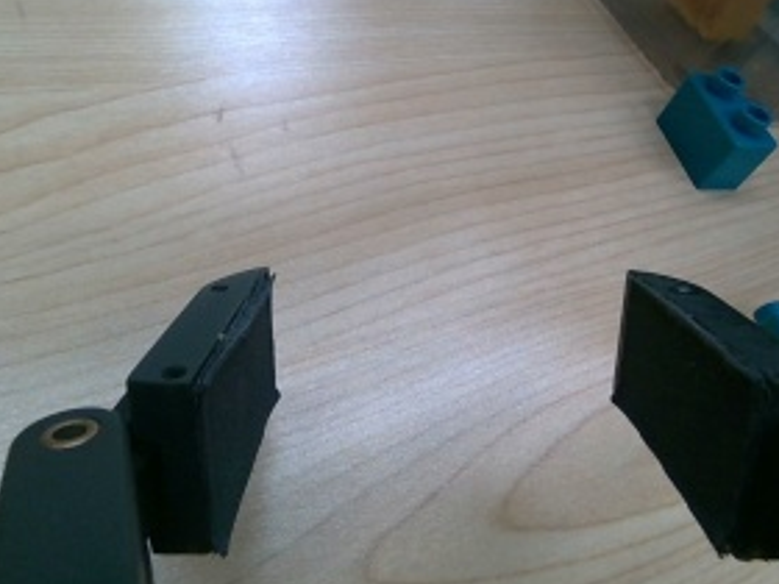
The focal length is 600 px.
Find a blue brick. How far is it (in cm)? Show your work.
Pixel: (713, 120)
Edges: (683, 85), (749, 171)
Apparent span = √((749 - 683)² + (171 - 85)²) = 108 px
Physical span ≈ 3.3 cm
Distance = focal length × physical span / apparent span = 600 × 3.3 / 108 = 18.3 cm
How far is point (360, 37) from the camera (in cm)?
19.1
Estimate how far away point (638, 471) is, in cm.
12.6
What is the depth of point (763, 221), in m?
0.18
